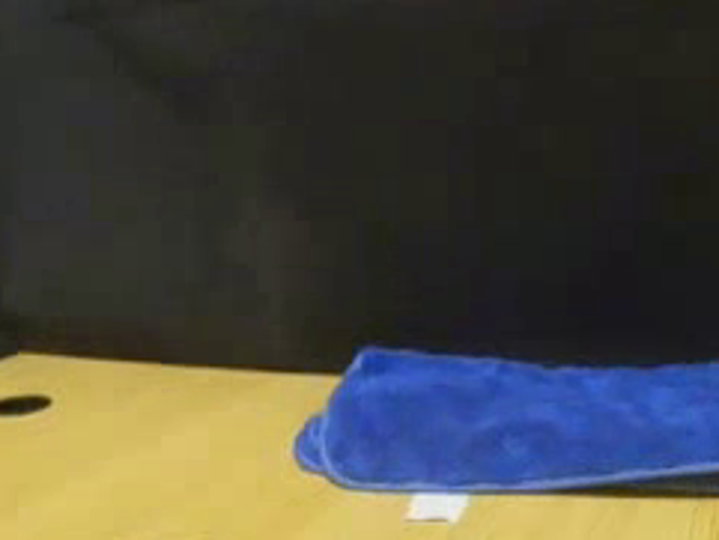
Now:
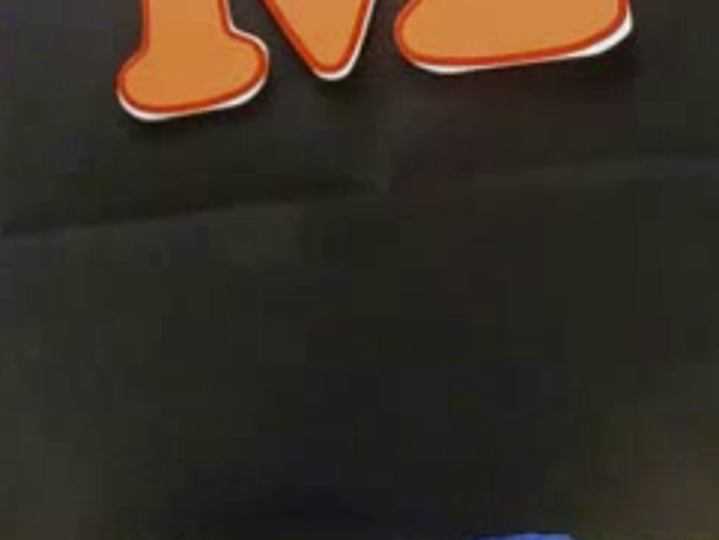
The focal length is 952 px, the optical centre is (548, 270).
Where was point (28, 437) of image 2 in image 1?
[252, 218]
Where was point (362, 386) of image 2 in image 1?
[657, 175]
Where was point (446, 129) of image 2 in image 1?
out of view
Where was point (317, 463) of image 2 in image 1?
[591, 260]
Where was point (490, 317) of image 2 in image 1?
out of view
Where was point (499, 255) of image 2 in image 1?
out of view
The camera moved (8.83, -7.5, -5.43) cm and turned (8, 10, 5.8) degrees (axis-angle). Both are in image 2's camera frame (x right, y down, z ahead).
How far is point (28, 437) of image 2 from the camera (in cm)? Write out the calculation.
Same point in image 1: (252, 218)
Lens distortion: too large to triangulate
Depth by eye ≈ 66.2 cm
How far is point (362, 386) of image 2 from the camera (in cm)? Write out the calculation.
Same point in image 1: (657, 175)
Lens distortion: too large to triangulate
Depth by eye ≈ 63.2 cm
